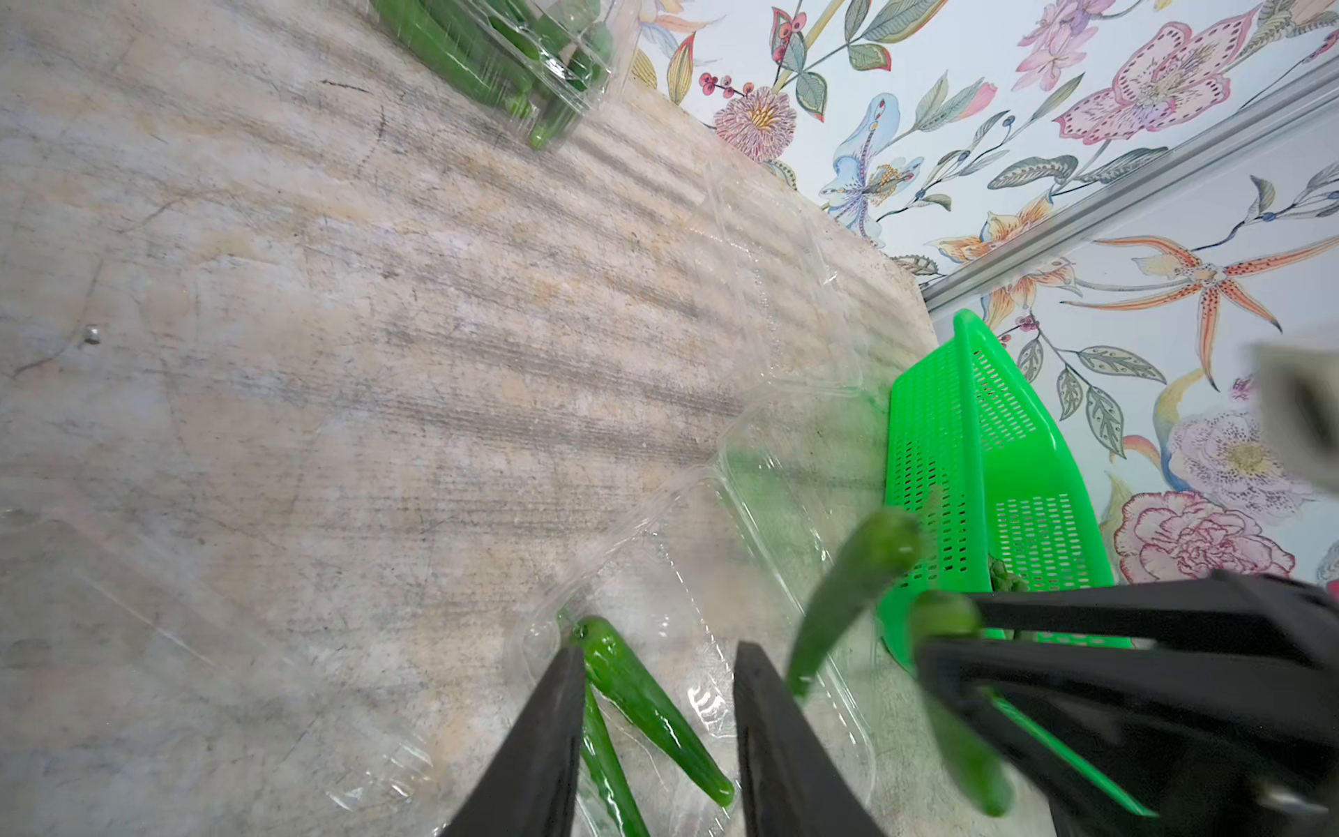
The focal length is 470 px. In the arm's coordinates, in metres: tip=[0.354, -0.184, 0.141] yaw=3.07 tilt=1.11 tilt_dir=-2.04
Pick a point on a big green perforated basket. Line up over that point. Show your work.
Big green perforated basket: at (973, 434)
Spot straight below the gripper: (461, 680)
Offset right in the picture ≈ 0.316 m
Offset up in the picture ≈ 0.154 m
Picture right, in the arm's axes = (cos(yaw), sin(yaw)) = (cos(3.07), sin(3.07)) = (-0.997, 0.072)
Picture up, in the arm's axes = (-sin(yaw), cos(yaw)) = (-0.072, -0.997)
Move = offset right · picture right + offset up · picture up = 0.316 · (-0.997, 0.072) + 0.154 · (-0.072, -0.997) = (-0.326, -0.131) m
Goal = tip + move = (0.354, -0.184) + (-0.326, -0.131) = (0.028, -0.315) m
Length of the move = √((-0.326)² + (-0.131)²) = 0.351 m
Lined up before the move (within 0.02 m)? 0.351 ≥ 0.02, so no
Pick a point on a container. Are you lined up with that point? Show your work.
Container: at (537, 59)
Spot straight below the gripper: (461, 680)
Offset right in the picture ≈ -0.034 m (measured in the arm's xy plane; from this camera angle, the point appears right of the landing spot)
Offset up in the picture ≈ 0.296 m
Picture right, in the arm's axes = (cos(yaw), sin(yaw)) = (cos(3.07), sin(3.07)) = (-0.997, 0.072)
Picture up, in the arm's axes = (-sin(yaw), cos(yaw)) = (-0.072, -0.997)
Move = offset right · picture right + offset up · picture up = -0.034 · (-0.997, 0.072) + 0.296 · (-0.072, -0.997) = (0.013, -0.298) m
Goal = tip + move = (0.354, -0.184) + (0.013, -0.298) = (0.367, -0.482) m
Length of the move = √(0.013² + (-0.298)²) = 0.298 m
Lined up (within 0.02 m)? 0.298 ≥ 0.02, so no
